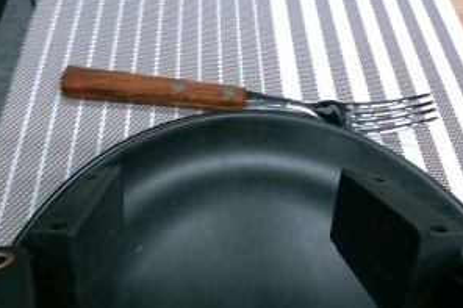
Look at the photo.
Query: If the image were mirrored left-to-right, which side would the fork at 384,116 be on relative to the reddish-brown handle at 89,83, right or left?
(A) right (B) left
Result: B
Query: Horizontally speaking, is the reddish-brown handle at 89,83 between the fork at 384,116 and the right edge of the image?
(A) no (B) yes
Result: A
